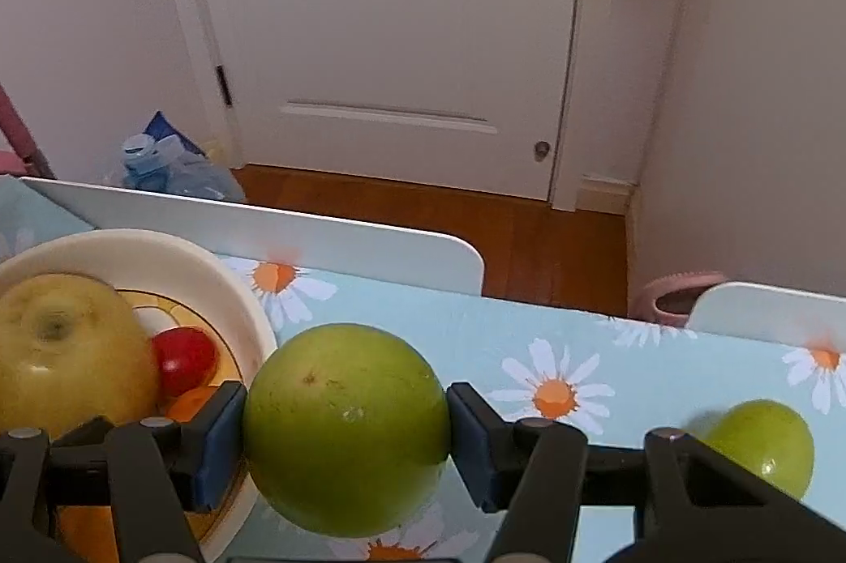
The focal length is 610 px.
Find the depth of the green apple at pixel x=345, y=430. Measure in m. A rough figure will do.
0.11 meters.

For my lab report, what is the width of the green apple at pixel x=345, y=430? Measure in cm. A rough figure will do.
4 centimeters.

